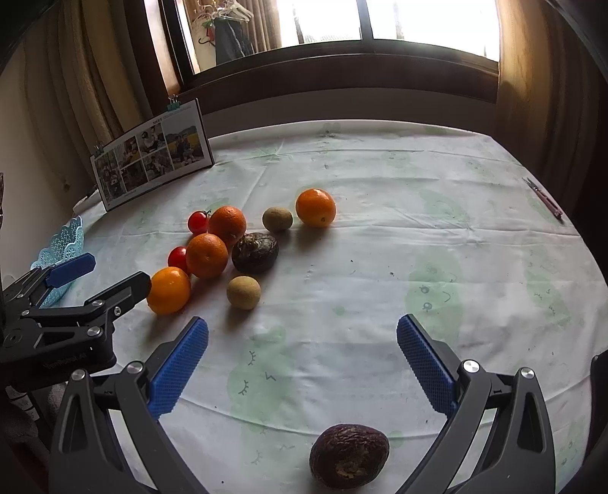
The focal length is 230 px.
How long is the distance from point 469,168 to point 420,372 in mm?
323

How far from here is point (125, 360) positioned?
0.493 feet

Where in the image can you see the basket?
(63, 243)

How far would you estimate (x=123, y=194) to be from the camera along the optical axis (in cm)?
39.1

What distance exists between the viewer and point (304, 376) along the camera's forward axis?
132mm

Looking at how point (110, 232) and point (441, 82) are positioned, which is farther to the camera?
point (441, 82)

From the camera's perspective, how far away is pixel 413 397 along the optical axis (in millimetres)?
109

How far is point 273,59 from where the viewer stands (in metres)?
0.61

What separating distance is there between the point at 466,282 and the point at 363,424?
0.431ft

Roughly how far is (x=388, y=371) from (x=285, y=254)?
131 millimetres

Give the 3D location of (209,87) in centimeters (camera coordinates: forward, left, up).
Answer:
(61.6, 32.0, 56.1)

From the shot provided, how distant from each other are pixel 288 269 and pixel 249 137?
365mm

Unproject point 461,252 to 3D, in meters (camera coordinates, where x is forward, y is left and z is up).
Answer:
(0.173, -0.143, -0.001)

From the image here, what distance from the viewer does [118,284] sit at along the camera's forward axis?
110 mm

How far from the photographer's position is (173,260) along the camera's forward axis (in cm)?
19.8

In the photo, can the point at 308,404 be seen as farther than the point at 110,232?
No

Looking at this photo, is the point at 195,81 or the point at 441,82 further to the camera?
the point at 195,81

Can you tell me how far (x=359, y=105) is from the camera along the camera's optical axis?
593mm
